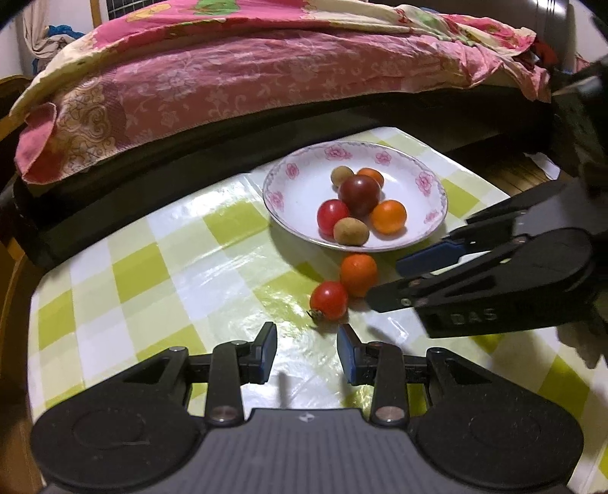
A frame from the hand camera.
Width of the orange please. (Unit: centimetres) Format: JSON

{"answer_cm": 2.9}

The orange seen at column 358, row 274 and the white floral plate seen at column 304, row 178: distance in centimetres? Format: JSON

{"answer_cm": 15.5}

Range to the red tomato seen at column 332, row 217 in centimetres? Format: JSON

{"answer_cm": 24.6}

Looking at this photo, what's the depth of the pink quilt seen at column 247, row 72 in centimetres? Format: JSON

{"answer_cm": 27.5}

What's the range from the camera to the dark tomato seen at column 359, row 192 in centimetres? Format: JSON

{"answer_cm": 25.4}

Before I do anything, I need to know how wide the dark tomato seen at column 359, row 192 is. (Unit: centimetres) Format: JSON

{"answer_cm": 3.8}

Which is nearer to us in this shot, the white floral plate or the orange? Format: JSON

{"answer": "orange"}

